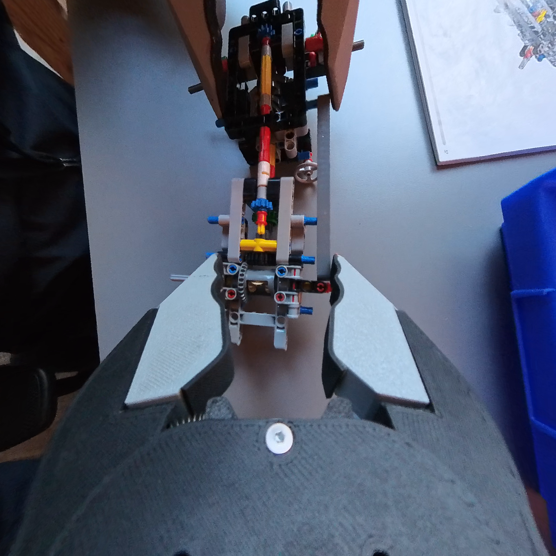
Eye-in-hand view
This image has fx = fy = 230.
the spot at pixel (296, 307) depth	5.6 in.
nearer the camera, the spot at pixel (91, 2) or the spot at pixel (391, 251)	The spot at pixel (391, 251).
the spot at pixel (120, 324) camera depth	7.9 in.
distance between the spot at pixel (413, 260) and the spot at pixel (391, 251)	0.7 in.
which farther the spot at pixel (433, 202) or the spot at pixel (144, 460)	The spot at pixel (433, 202).
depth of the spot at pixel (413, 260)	7.2 in.
